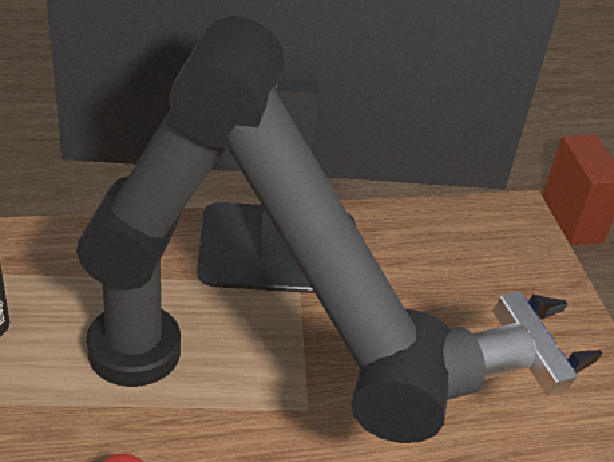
Tell me if the surface at (317, 375) is beyond 34 inches from the camera. Answer: Yes
Tell me if the surface at (230, 279) is beyond 100 inches from the camera. Answer: No
Tell me if the surface at (589, 236) is beyond 300 inches from the camera. Answer: No
Tell me if the surface at (109, 305) is beyond 60 inches from the camera. Answer: No
Tell me if the surface at (48, 283) is beyond 95 inches from the camera. Answer: No
